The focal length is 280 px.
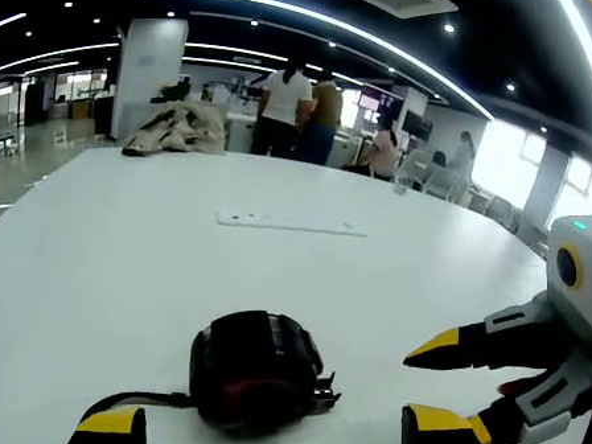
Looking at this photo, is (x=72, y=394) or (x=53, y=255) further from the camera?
(x=53, y=255)

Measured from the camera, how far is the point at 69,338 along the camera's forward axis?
0.179 metres

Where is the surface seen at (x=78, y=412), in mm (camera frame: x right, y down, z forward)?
(-164, 132, 124)

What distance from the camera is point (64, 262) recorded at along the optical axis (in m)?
0.266

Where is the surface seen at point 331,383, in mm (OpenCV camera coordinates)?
(31, 134, 206)

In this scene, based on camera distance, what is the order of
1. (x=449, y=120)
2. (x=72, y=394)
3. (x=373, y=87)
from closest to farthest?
(x=72, y=394), (x=373, y=87), (x=449, y=120)

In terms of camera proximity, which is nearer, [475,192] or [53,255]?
[53,255]

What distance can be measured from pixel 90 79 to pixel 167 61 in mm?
1807

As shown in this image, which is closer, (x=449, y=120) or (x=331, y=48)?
(x=331, y=48)

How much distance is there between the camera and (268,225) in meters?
0.483

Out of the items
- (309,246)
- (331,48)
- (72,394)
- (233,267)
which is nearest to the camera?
(72,394)

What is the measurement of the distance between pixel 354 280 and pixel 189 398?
280 mm

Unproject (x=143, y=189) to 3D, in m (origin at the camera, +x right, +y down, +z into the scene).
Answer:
(-0.312, -0.079, 0.520)

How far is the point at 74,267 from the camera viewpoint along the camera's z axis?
0.264m

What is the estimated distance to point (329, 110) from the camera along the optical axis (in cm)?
265.9

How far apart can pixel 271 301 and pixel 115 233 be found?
0.838 ft

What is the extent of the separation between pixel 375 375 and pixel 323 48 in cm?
620.8

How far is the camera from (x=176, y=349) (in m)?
0.212

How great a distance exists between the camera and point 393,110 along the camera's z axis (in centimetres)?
347.1

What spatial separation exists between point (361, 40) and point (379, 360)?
5.458 metres

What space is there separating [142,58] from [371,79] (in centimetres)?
516.2

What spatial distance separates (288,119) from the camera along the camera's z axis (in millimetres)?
2588

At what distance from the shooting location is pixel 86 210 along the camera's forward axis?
1.284ft
